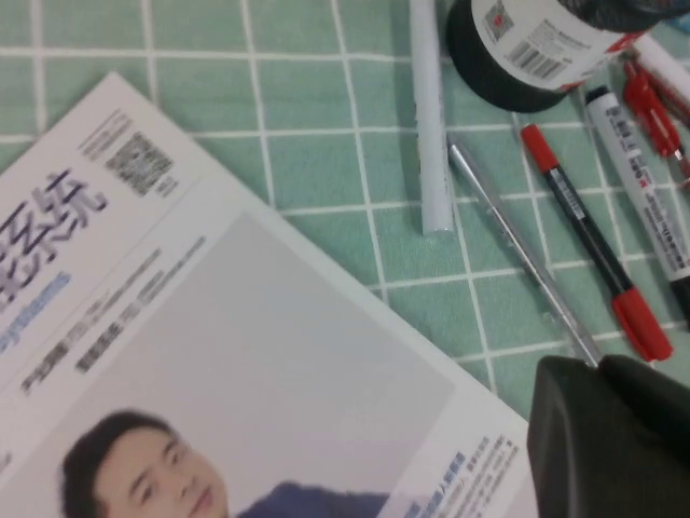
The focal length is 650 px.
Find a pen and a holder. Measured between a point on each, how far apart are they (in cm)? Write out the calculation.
Pen: at (429, 120), depth ≈ 31.1 cm
Holder: at (539, 43), depth ≈ 29.5 cm
Gap in the image plane ≈ 5.5 cm
Depth gap = 31.1 − 29.5 = 1.6 cm
Total distance = √(gap in the image plane² + depth gap²) = √(5.5² + 1.6²) = 5.7 cm
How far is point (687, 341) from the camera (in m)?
0.338
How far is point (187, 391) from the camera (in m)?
0.264
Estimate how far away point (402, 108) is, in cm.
32.7
